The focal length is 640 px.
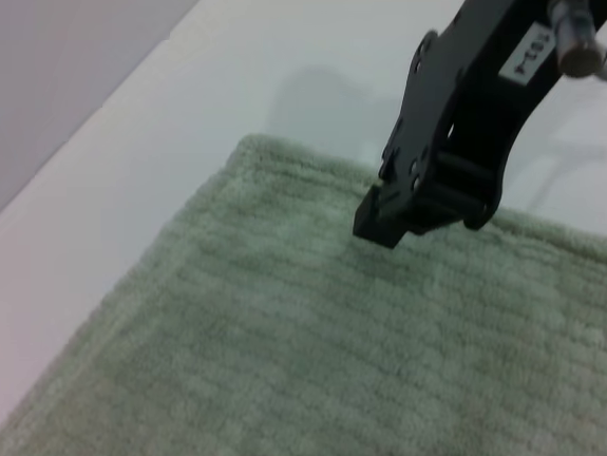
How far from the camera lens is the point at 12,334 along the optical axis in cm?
30.6

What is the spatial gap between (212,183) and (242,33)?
0.417 ft

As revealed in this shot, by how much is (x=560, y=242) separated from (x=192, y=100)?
21.8cm

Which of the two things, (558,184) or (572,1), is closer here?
(572,1)

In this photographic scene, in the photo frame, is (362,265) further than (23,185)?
No

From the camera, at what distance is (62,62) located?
36.2 cm

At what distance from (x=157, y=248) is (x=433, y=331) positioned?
0.452 ft

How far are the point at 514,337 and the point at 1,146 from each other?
276mm

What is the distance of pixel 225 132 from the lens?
1.163 feet

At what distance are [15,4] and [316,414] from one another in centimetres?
25.2

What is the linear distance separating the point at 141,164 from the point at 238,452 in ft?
0.576

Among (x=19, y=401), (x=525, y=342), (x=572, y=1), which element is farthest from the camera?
(x=19, y=401)

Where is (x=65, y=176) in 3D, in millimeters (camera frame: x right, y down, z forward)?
(-134, -29, 363)

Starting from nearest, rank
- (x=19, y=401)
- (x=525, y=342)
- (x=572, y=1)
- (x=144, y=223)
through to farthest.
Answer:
(x=572, y=1)
(x=525, y=342)
(x=19, y=401)
(x=144, y=223)

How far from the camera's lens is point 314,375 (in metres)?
0.256

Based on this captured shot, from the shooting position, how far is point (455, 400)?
0.239 metres

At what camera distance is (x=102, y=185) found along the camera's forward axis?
352 mm

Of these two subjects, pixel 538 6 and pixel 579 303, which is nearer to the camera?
pixel 538 6

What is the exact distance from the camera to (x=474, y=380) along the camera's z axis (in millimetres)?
241

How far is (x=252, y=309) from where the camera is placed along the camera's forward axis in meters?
0.279

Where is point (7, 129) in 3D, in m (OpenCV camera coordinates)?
(-0.159, -0.053, 0.348)

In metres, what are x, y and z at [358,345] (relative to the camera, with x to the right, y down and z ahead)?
(0.022, 0.047, 0.259)

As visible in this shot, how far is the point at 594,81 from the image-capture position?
0.317m
